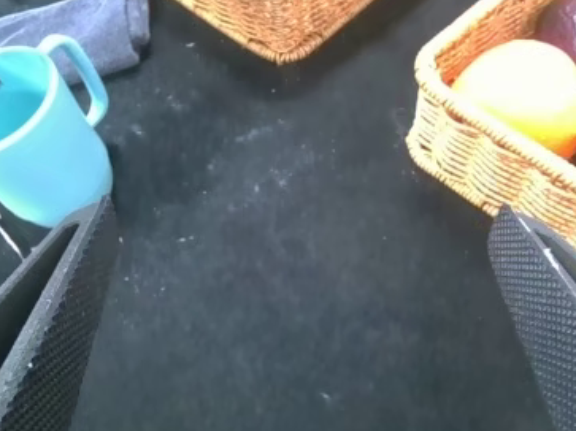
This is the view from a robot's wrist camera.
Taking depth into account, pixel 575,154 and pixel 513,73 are six centimetres apart.
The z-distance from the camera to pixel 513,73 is twenty-seven centimetres.
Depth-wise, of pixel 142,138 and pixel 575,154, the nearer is pixel 575,154.
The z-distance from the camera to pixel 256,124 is thirty-seven centimetres.
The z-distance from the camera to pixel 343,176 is thirty-four centimetres.
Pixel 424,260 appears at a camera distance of thirty centimetres.
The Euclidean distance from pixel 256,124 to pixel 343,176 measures eight centimetres.
